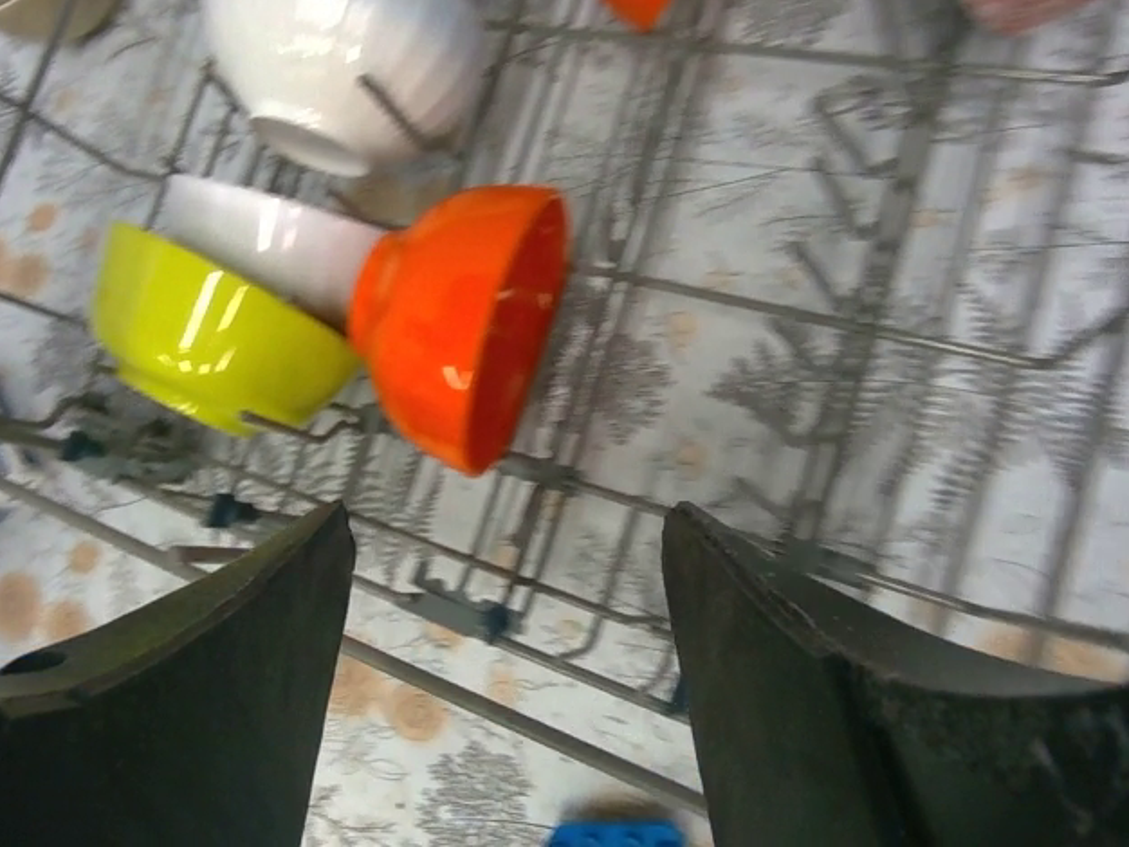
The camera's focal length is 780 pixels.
Operator: Which side border of the image, right or left, has less space between it and the white bowl at (302,35)?
Robot: Left
Operator: Compared with panning left, does panning the camera right carry more or less chance of the white bowl at (302,35) blocking the middle of the view?
Robot: Less
